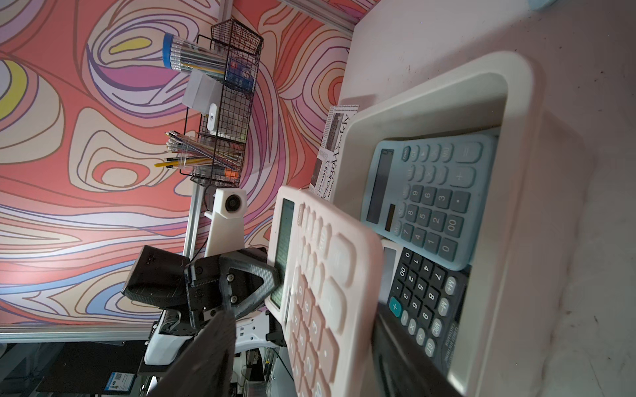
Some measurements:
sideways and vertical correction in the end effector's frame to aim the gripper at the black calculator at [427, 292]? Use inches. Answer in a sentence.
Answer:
It's 5.1 inches right and 4.2 inches down in the gripper's frame.
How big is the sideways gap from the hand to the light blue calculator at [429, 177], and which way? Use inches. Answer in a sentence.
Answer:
It comes to 5.2 inches right.
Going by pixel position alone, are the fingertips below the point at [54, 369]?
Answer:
No.
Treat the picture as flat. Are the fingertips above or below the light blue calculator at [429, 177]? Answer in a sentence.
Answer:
The fingertips appear below the light blue calculator at [429, 177] in the picture.
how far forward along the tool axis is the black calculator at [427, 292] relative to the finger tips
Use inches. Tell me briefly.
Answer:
Something like 4.4 inches.
